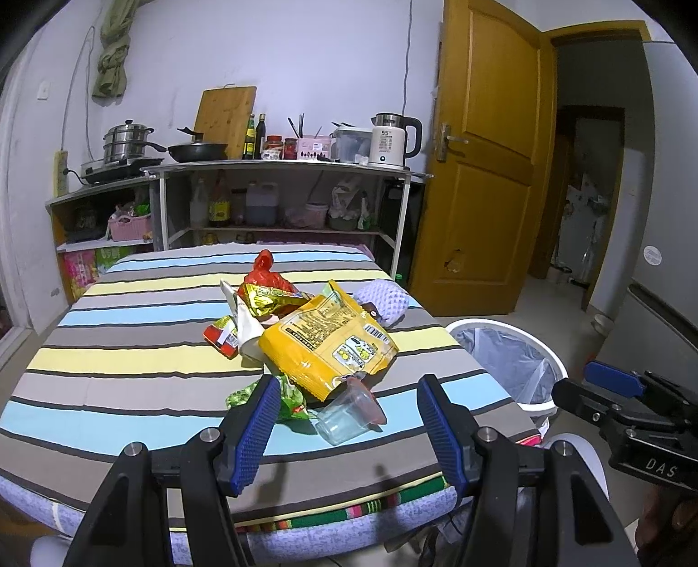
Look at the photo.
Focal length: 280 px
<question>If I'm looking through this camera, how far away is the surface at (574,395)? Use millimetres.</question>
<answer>Looks like 115 millimetres.</answer>
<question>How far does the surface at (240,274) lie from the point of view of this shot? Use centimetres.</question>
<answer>Approximately 45.9 centimetres.</answer>
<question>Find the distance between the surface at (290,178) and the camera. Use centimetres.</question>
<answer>The depth is 137.1 centimetres.</answer>
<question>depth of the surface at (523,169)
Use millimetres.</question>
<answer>Close to 1196 millimetres.</answer>
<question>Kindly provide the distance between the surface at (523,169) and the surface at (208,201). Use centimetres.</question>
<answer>I'd say 162.5 centimetres.</answer>
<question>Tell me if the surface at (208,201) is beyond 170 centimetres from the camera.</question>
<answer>Nope.</answer>
